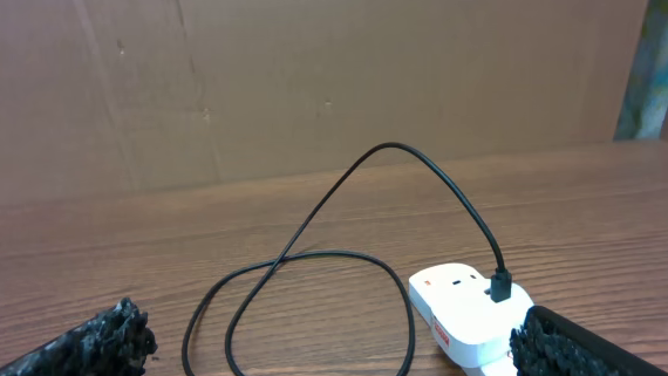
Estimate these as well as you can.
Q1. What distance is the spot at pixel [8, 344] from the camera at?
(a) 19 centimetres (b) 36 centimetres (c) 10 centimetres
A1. b

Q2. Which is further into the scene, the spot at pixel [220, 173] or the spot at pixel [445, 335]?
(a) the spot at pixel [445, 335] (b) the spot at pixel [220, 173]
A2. b

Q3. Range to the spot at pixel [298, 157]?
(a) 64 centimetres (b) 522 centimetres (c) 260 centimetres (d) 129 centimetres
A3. a

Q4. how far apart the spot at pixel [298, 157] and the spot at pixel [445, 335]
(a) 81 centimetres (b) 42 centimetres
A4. b

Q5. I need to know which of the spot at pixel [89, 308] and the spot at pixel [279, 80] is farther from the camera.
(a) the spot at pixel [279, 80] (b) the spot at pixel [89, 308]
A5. a

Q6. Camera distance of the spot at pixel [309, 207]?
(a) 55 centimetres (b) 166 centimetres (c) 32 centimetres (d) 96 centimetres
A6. a

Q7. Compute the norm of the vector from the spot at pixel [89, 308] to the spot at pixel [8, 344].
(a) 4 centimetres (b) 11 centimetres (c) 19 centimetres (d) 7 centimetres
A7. d

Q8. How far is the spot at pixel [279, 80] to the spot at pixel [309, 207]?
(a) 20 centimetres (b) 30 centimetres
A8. a

